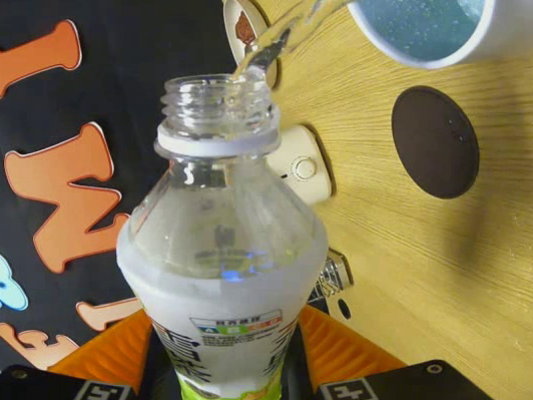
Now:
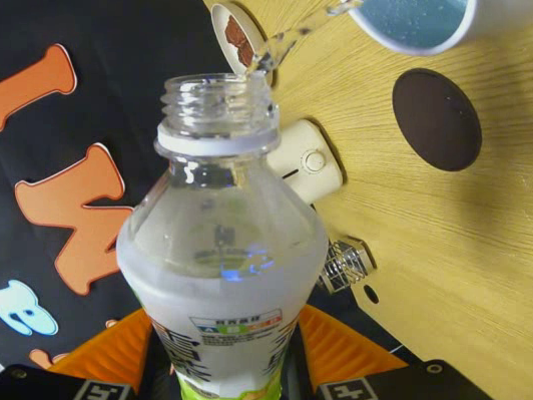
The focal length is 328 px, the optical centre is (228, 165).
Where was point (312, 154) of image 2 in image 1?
[303, 161]
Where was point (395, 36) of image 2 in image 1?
[398, 44]
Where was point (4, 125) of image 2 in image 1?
[4, 94]
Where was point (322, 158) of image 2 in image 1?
[312, 167]
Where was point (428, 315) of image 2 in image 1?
[395, 338]
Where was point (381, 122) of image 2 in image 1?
[377, 138]
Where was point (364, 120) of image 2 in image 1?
[360, 133]
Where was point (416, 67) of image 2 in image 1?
[421, 85]
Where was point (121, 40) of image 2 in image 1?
[132, 23]
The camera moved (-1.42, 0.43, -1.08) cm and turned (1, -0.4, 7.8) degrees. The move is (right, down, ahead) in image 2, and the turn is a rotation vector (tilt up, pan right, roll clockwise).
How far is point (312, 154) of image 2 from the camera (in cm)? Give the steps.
Match in image 1: (303, 161)
Lens distortion: small
With the camera's turn undone = (303, 161) rotated by (-1, 0.4, -7.8) degrees = (305, 156)
Shift in x = 305 - 312 = -7 px, too small to triangulate
Depth ≈ 42.9 cm
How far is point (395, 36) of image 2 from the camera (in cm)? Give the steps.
Match in image 1: (398, 44)
Lens distortion: too large to triangulate
Depth ≈ 13.0 cm
